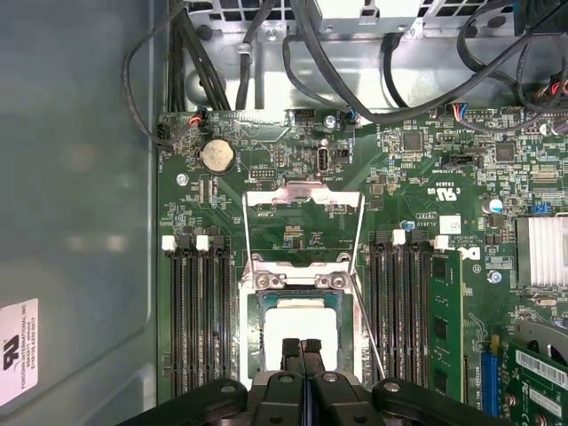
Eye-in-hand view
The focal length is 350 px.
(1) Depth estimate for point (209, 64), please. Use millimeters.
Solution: 235 mm.
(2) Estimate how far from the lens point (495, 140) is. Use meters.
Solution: 0.220 m.
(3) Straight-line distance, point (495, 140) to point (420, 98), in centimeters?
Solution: 5.4 cm.
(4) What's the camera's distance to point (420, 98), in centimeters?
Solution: 23.5 cm.
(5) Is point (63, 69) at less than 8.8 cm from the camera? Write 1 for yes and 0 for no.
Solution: 0
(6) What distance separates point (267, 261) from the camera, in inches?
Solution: 8.7 in.
